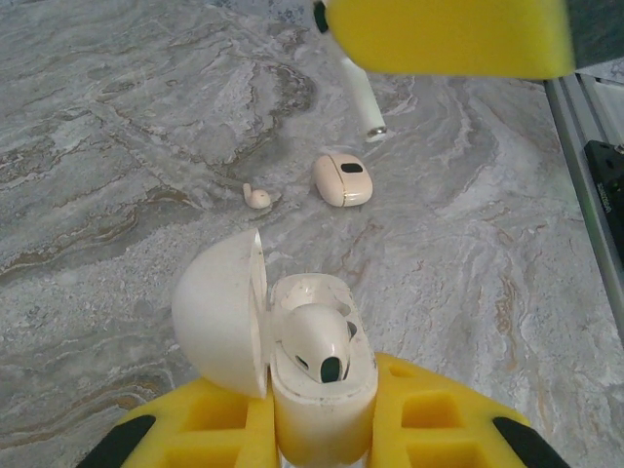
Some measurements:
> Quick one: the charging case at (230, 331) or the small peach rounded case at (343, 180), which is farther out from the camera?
The small peach rounded case is farther.
